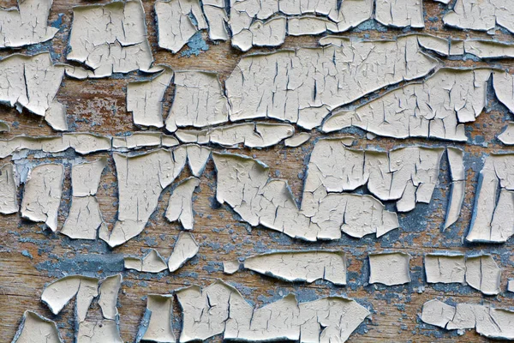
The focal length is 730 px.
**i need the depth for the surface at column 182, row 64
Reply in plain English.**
The surface at column 182, row 64 has a depth from the camera of 28.0 centimetres.

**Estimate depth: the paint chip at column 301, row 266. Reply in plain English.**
The distance from the camera to the paint chip at column 301, row 266 is 27.5 centimetres.

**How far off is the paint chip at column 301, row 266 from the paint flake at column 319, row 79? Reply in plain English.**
The estimated distance from the paint chip at column 301, row 266 to the paint flake at column 319, row 79 is 7.2 centimetres.

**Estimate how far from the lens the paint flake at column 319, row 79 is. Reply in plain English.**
Relative to the camera, the paint flake at column 319, row 79 sits at a depth of 27.9 centimetres.

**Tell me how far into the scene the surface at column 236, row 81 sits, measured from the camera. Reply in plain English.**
In this image, the depth of the surface at column 236, row 81 is roughly 27.9 centimetres.

